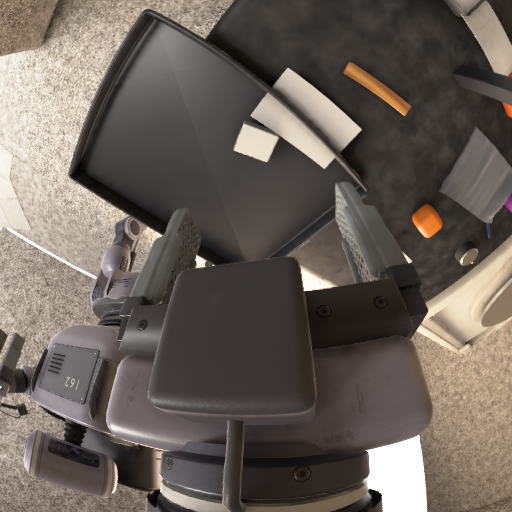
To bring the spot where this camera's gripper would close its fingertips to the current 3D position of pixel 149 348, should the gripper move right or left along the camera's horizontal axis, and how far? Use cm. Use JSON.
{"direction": "left", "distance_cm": 3.9}

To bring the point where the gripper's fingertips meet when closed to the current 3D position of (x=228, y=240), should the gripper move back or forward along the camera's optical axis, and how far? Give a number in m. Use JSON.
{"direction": "forward", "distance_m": 0.386}

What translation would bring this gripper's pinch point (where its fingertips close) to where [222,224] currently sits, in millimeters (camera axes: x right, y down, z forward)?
(-76, -38, 355)

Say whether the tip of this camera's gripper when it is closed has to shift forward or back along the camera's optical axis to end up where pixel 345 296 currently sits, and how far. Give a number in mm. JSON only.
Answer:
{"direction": "back", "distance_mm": 86}

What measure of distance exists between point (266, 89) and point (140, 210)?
1.151 ft

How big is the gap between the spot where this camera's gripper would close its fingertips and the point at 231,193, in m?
0.320

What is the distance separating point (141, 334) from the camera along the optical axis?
7.4cm

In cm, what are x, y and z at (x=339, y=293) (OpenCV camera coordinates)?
(2.6, 1.2, 7.1)

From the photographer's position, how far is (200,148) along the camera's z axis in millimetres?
392

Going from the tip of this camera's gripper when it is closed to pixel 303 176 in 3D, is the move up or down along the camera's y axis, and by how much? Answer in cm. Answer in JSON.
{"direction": "up", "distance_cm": 11.9}

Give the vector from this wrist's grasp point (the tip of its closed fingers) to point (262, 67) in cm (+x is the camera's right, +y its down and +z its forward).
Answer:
(0.5, -26.6, 14.4)

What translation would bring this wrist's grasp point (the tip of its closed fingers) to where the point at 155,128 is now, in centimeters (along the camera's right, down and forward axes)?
(-18.1, -19.5, 20.5)

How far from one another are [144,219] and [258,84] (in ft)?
1.132

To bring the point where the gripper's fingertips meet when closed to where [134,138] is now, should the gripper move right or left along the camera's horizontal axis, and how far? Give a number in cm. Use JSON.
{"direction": "left", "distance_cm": 22.7}

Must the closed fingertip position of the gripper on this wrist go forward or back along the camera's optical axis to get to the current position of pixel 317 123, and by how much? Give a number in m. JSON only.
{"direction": "forward", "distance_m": 0.189}

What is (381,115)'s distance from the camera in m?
0.340

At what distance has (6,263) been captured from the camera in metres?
1.410

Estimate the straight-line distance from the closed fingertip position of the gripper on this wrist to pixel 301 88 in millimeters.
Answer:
280

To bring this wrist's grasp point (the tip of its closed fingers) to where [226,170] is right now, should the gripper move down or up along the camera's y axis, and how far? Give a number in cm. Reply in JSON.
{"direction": "up", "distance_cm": 12.8}

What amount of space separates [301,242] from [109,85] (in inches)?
19.11
